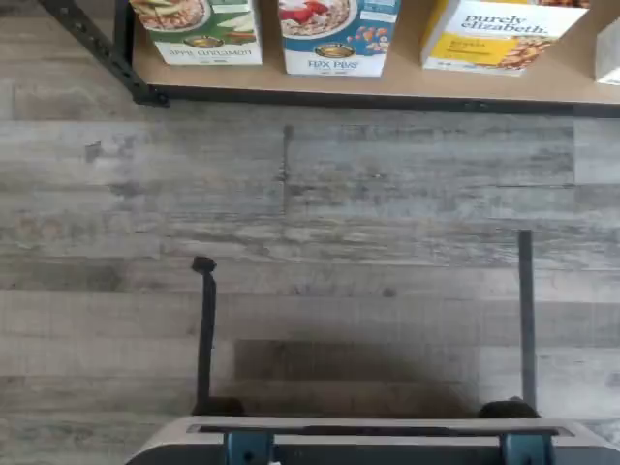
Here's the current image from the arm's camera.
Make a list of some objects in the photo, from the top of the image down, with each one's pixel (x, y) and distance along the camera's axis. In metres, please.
- white box: [184, 32]; 0.675 m
- yellow and white box: [504, 37]; 0.662 m
- blue cereal box: [353, 38]; 0.668 m

